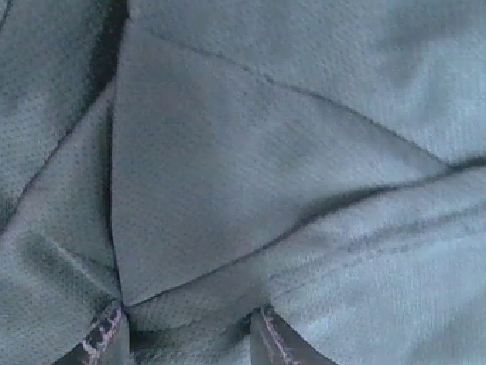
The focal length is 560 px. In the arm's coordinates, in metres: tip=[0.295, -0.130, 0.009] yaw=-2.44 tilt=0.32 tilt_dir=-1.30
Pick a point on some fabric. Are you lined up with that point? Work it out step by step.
Fabric: at (372, 122)
Spot straight below the gripper: (193, 320)
Gap right in the image: about 0.042 m
Gap up in the image: about 0.052 m
Image right, in the arm's axes = (cos(yaw), sin(yaw)) = (cos(-2.44), sin(-2.44)) = (-0.764, -0.645)
Image up, in the arm's axes = (-sin(yaw), cos(yaw)) = (0.645, -0.764)
Move = gap right * image right + gap up * image up = 0.042 * (-0.764, -0.645) + 0.052 * (0.645, -0.764) = (0.001, -0.067) m
Goal = tip + move = (0.295, -0.130) + (0.001, -0.067) = (0.296, -0.197) m
Length of the move = sqrt(0.001^2 + (-0.067)^2) = 0.067 m
Lined up (within 0.02 m)? 0.067 >= 0.02, so no
